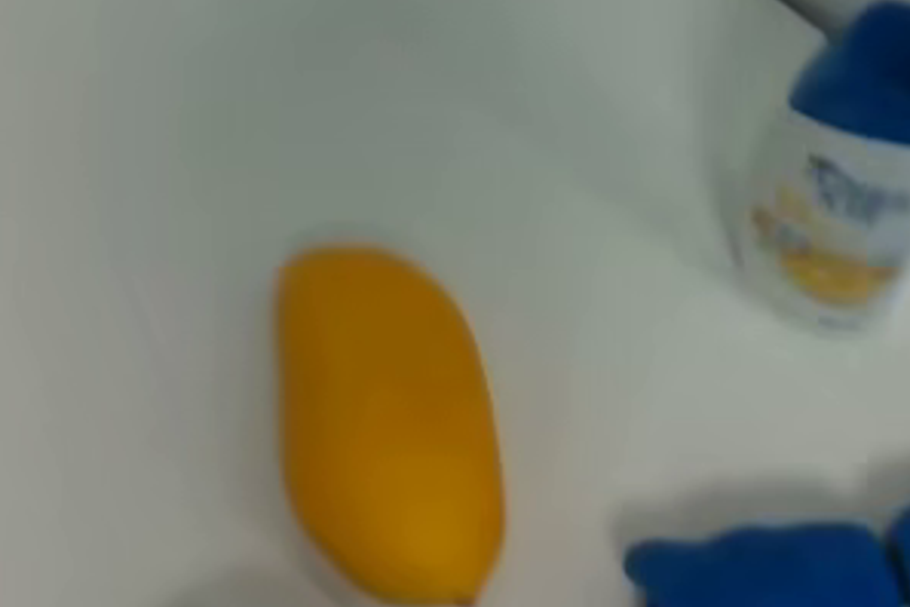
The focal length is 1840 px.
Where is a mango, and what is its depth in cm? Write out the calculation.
Pixel: (384, 397)
Opposite edges: (284, 431), (492, 422)
Size in the image = √((492 - 284)² + (431 - 422)²) = 208 px
True size ≈ 6.0 cm
Distance = focal length × true size / size in the image = 1840 × 6.0 / 208 = 53.1 cm
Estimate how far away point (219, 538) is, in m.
0.558
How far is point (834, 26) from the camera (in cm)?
67.1
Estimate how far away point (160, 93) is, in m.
0.644
